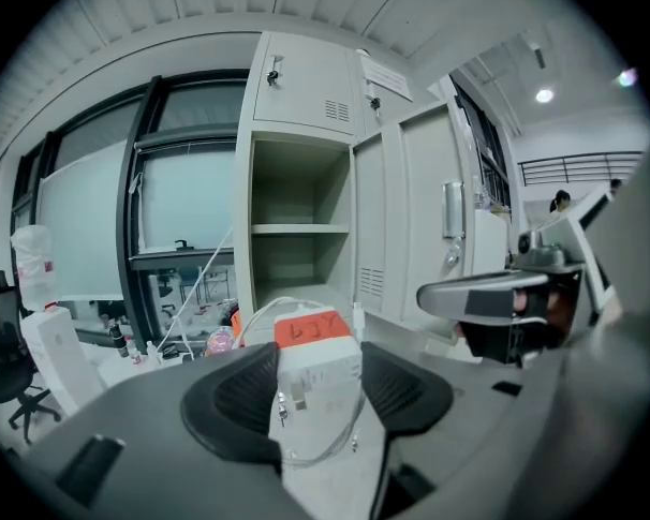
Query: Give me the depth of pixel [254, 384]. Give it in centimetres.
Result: Around 6.1 centimetres.
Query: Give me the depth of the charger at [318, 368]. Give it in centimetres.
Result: Around 8.0 centimetres.
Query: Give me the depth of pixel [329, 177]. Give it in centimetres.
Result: Around 55.7 centimetres.
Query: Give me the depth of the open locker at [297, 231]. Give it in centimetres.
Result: Around 39.6 centimetres.
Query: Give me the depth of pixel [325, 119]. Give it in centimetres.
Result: Around 33.6 centimetres.
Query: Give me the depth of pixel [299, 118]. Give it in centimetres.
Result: Around 31.5 centimetres.
